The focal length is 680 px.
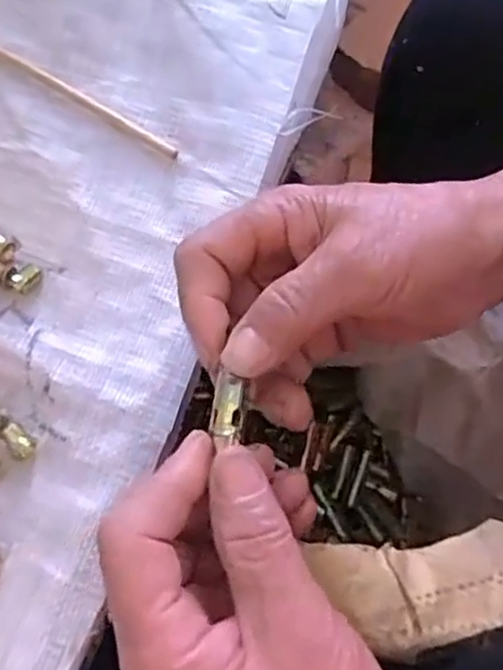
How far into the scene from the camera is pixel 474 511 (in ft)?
1.861

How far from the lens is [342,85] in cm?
84.5

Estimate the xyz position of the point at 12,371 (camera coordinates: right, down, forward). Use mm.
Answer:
(-106, 15, 297)

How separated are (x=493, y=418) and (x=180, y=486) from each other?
283 millimetres

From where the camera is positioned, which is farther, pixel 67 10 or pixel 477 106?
pixel 477 106

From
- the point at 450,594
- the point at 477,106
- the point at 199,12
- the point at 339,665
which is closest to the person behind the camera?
the point at 339,665

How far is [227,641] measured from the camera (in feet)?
0.680

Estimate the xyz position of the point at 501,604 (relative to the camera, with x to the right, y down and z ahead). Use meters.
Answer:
(0.126, 0.134, 0.385)

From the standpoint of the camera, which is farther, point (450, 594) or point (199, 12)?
point (450, 594)

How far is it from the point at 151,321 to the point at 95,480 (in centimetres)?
7.2

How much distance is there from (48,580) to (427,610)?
0.184 metres

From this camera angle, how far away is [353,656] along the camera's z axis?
20.8 centimetres

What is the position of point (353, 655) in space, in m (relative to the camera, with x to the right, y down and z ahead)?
(0.027, 0.087, 0.209)

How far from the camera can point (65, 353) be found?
11.85 inches

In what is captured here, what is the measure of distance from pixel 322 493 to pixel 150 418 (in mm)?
265

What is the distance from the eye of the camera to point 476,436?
0.454 metres

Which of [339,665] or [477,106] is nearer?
[339,665]

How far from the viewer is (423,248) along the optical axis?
23.6 centimetres

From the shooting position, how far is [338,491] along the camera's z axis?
1.748ft

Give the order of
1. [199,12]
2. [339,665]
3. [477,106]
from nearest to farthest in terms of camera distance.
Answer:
[339,665], [199,12], [477,106]

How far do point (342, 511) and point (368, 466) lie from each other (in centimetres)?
4.0

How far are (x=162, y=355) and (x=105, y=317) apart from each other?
0.110 ft

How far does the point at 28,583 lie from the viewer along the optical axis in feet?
0.916
